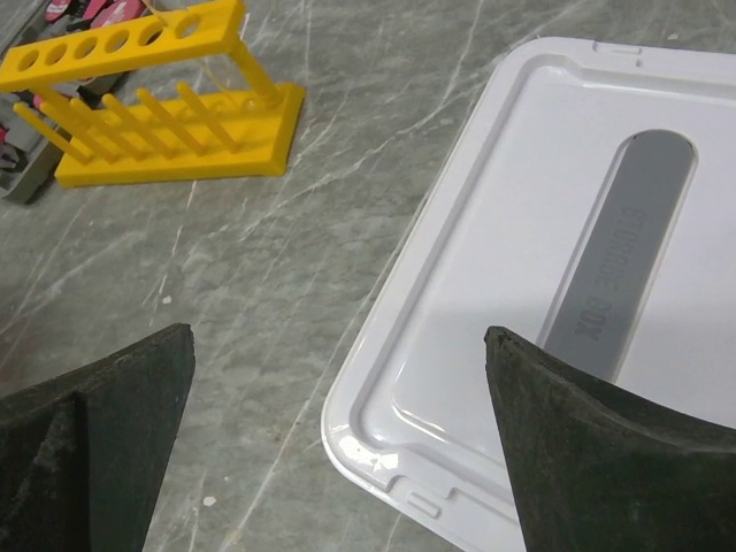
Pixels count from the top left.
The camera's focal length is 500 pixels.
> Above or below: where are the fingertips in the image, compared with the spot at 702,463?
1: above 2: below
1
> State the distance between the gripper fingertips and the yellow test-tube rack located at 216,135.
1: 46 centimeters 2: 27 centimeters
2
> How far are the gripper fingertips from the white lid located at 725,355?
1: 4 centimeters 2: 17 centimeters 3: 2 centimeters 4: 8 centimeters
2
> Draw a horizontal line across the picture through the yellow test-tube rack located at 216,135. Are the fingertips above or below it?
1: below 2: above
1
